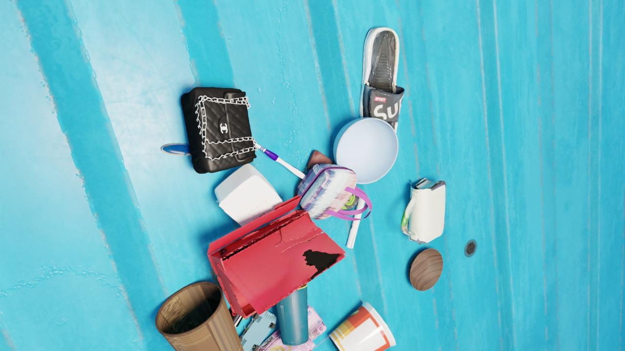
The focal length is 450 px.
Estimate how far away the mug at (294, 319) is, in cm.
97.6
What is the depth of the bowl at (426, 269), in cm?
120.8
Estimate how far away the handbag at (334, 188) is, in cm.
96.9
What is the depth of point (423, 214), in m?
1.080
